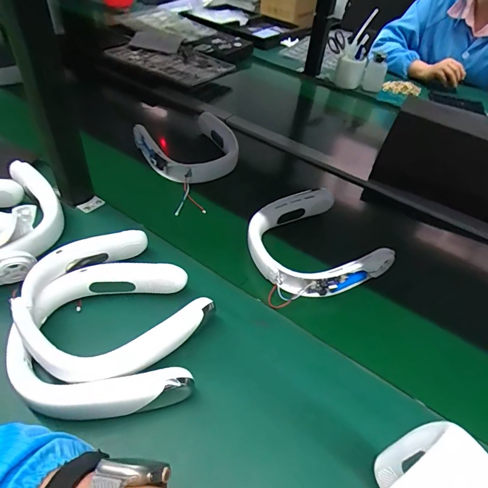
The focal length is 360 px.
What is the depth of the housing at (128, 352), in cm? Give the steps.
Edge pixels: (32, 358), (211, 299)
True span ≈ 23.4 cm
Span in the image = √((211 - 32)² + (358 - 299)²) = 188 px
Depth = focal length · true span / span in the image = 360 · 23.4 / 188 = 44.8 cm
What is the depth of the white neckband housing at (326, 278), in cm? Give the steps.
Edge pixels: (265, 205), (354, 287)
True span ≈ 19.9 cm
Span in the image = √((354 - 265)² + (287 - 205)²) = 121 px
Depth = focal length · true span / span in the image = 360 · 19.9 / 121 = 59.2 cm
